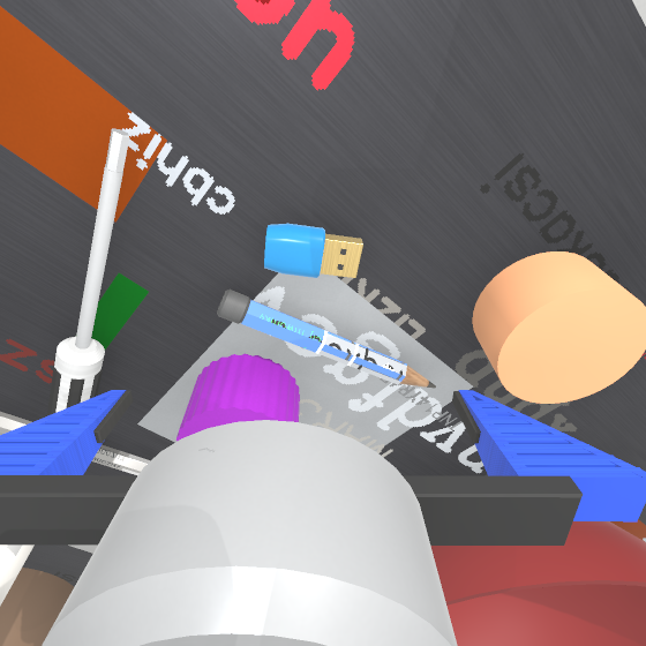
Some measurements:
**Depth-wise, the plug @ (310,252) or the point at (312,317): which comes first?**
plug @ (310,252)

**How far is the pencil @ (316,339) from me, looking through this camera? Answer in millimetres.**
141

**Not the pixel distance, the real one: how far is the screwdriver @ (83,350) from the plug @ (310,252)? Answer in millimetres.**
88

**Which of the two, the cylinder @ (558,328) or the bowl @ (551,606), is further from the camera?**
bowl

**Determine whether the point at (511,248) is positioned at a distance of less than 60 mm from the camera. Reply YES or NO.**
NO

